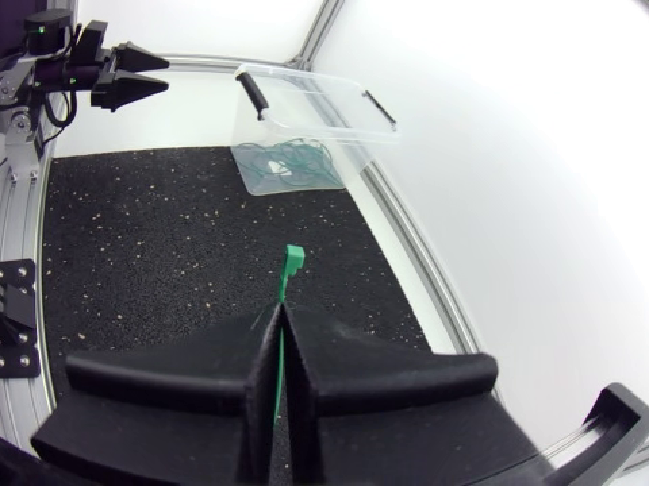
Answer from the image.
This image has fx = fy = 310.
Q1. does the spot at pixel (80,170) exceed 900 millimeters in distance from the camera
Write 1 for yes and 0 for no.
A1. 0

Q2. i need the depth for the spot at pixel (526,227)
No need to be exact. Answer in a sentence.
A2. From where the picture was taken, the spot at pixel (526,227) is about 473 millimeters away.

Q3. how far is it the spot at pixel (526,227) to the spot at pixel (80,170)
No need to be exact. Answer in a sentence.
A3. The straight-line distance between the spot at pixel (526,227) and the spot at pixel (80,170) is 791 millimeters.

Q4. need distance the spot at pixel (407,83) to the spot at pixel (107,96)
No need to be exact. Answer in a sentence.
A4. The segment joining the spot at pixel (407,83) and the spot at pixel (107,96) has a length of 608 millimeters.

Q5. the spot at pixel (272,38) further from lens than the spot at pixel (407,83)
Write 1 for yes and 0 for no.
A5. 1

